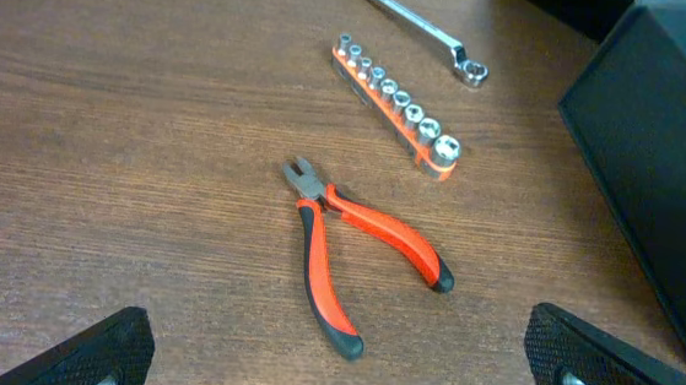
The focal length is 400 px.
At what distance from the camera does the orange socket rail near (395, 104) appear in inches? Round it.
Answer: Somewhere near 10 inches.
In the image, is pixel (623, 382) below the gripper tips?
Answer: Yes.
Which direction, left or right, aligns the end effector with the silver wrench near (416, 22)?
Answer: Confirmed: right.
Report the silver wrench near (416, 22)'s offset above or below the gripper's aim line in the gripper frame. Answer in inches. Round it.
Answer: You'd move 2 inches up.
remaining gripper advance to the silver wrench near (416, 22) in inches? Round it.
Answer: About 10 inches.
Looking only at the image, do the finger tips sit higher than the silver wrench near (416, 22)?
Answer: No.
